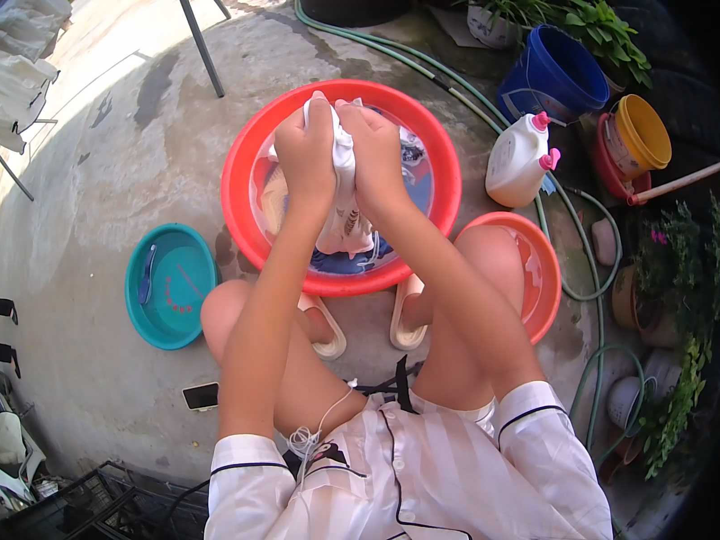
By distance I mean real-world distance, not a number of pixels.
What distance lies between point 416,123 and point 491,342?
622mm

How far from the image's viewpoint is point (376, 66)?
0.83m

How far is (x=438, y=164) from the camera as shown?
2.142 ft

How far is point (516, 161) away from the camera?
623mm

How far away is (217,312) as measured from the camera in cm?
27.3

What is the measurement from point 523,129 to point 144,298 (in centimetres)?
123.6

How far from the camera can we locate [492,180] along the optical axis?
2.451 feet

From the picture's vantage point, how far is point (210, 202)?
0.79 meters

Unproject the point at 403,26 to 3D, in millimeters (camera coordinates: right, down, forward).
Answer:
(230, -1061, 850)

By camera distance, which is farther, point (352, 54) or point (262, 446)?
point (352, 54)

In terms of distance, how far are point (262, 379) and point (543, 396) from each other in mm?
276

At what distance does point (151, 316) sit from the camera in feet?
2.20

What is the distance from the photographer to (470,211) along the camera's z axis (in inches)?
30.95

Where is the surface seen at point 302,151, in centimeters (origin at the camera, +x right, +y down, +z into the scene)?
(-4.5, -9.6, 20.7)

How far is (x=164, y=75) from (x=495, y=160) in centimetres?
152.6

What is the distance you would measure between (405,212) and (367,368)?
0.59 metres

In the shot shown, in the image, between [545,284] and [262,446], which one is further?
[545,284]

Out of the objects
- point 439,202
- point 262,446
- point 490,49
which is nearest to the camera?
point 262,446

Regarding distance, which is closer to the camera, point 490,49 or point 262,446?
point 262,446

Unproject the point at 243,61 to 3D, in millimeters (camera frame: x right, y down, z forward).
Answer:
(-470, -898, 857)

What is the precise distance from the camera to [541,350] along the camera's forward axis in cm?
71.6

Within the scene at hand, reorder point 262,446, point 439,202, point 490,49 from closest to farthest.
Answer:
point 262,446
point 439,202
point 490,49

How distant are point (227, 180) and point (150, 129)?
2.339ft
